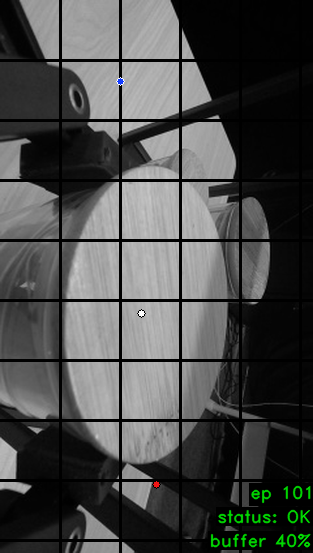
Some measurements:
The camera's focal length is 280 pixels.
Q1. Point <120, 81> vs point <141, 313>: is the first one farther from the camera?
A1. Yes

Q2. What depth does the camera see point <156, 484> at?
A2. 141.7 cm

